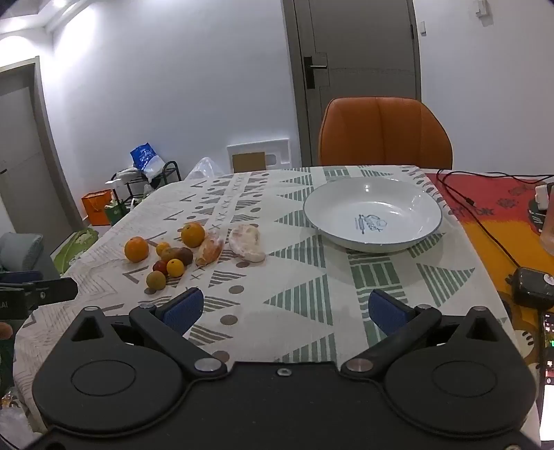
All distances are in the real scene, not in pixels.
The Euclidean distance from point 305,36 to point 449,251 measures 1.677 m.
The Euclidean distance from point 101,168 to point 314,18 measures 2.265 m.
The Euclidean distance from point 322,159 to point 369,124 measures 0.227 m.
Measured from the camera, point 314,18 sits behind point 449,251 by 0.974 m.
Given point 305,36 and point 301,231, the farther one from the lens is point 305,36.
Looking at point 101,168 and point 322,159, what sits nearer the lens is point 322,159.
